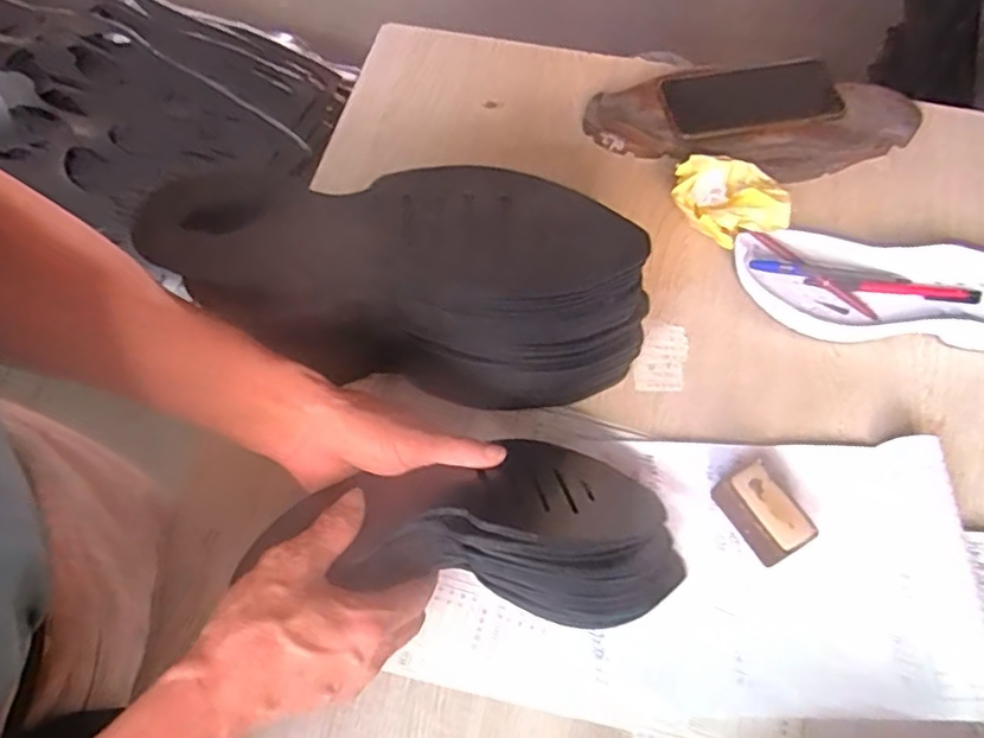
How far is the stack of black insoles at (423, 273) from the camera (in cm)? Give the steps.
Edge pixels: (133, 222), (644, 318)
Real size ≈ 37.8 cm
Size in pixels = √((644 − 133)² + (318 − 222)²) = 520 px
Focal length ≈ 690 px
Distance from the camera = focal length × real size ÷ size in pixels = 690 × 37.8 ÷ 520 = 50.2 cm
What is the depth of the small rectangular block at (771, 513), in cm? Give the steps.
Edge pixels: (731, 468), (796, 551)
Real size ≈ 7.7 cm
Size in pixels = √((796 − 731)² + (551 − 468)²) = 105 px
Distance from the camera = focal length × real size ÷ size in pixels = 690 × 7.7 ÷ 105 = 50.6 cm
